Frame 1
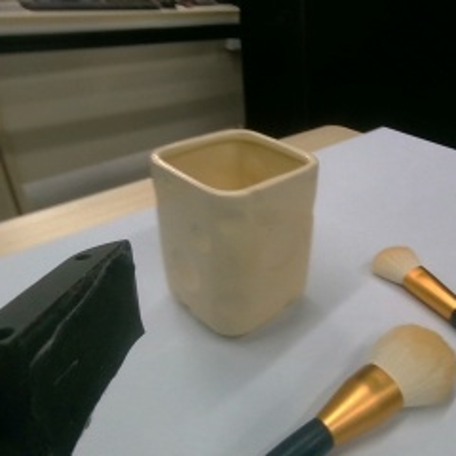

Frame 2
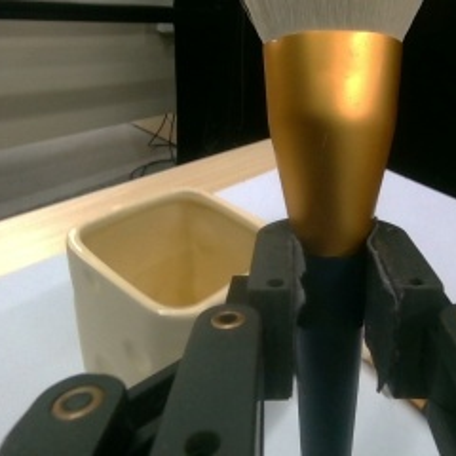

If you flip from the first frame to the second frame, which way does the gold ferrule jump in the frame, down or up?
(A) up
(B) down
A
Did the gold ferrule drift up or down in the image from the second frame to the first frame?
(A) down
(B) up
A
